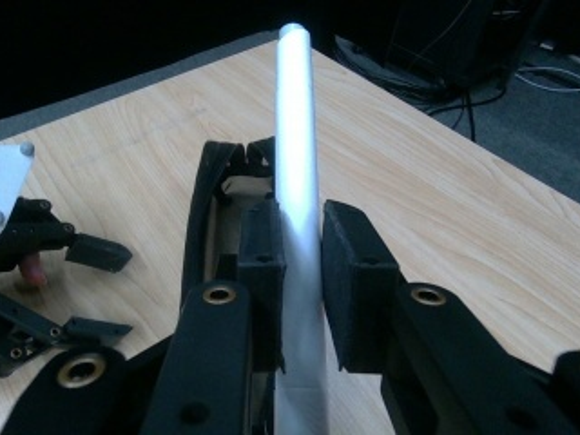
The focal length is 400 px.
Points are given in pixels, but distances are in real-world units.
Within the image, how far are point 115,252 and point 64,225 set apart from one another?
0.04 meters

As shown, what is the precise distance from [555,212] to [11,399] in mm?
433

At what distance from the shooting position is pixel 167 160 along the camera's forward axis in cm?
36.6

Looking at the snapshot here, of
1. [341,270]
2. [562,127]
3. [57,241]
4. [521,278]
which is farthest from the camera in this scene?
[562,127]

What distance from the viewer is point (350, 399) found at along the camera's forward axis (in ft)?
0.79

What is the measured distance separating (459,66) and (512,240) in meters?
1.22

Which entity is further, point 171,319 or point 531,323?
point 531,323

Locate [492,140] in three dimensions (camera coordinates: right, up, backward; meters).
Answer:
(0.675, 0.259, -1.373)

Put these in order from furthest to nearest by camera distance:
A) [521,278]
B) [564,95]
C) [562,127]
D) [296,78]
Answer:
[564,95] > [562,127] > [521,278] > [296,78]

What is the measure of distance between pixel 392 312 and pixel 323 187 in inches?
11.22

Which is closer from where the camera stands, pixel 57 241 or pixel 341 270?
pixel 341 270

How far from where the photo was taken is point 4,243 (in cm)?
22.2

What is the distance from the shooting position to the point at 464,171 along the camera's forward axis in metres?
0.38

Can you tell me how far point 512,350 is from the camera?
0.27 metres

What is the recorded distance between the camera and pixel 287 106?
136 millimetres

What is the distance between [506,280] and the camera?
12.10 inches

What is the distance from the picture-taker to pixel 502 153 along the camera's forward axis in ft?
4.38

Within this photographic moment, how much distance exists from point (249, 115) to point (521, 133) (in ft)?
4.30

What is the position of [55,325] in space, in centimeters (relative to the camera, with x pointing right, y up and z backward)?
(-13.1, -6.0, -21.0)

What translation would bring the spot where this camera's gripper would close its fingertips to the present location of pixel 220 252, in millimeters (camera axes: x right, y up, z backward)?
(-54, -21, -185)

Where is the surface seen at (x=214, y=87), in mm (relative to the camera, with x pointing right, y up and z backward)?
(-87, 149, -447)

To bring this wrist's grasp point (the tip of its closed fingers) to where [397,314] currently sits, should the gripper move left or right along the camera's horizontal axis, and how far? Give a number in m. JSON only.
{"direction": "right", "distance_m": 0.019}

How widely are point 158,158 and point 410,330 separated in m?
0.34

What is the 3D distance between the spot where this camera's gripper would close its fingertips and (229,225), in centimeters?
20.8

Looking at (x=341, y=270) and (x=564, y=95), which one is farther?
(x=564, y=95)

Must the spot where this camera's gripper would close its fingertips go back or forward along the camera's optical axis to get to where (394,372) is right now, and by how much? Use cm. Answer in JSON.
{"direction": "back", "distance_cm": 3.5}

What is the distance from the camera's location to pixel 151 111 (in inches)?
16.21
